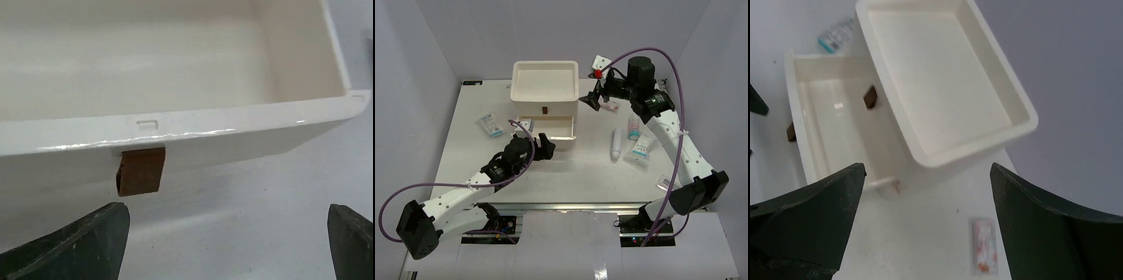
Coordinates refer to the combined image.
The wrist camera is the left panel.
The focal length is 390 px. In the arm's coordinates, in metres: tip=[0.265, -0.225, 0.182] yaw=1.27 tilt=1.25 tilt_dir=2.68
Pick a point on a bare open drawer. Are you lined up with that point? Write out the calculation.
Bare open drawer: pixel (227, 115)
Where the gripper would land if it went straight down: (138, 257)
Offset right in the picture ≈ 0.008 m
Offset up in the picture ≈ 0.052 m
Picture right, in the arm's axes = (cos(yaw), sin(yaw)) = (cos(1.27), sin(1.27)) = (0.296, 0.955)
Picture up, in the arm's axes = (-sin(yaw), cos(yaw)) = (-0.955, 0.296)
Move = offset right × picture right + offset up × picture up = 0.008 × (0.296, 0.955) + 0.052 × (-0.955, 0.296) = (-0.047, 0.023) m
New position = tip + move = (0.265, -0.225) + (-0.047, 0.023) = (0.218, -0.202) m
Length of the move = √((-0.047)² + 0.023²) = 0.052 m
Lined up (within 0.02 m)? 0.052 ≥ 0.02, so no
